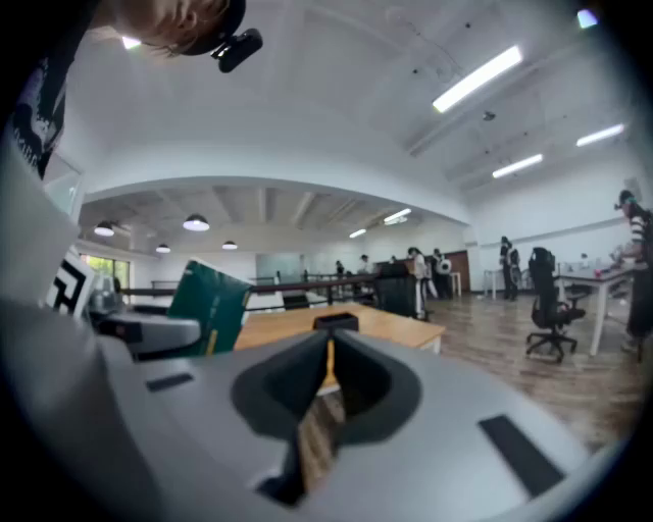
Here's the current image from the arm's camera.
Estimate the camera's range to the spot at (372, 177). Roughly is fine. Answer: 2.1 m
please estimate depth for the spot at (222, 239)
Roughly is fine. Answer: 5.5 m
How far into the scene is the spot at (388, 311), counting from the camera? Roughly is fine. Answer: 1.6 m
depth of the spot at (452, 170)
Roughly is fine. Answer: 3.1 m
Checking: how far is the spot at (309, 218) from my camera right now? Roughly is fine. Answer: 6.3 m
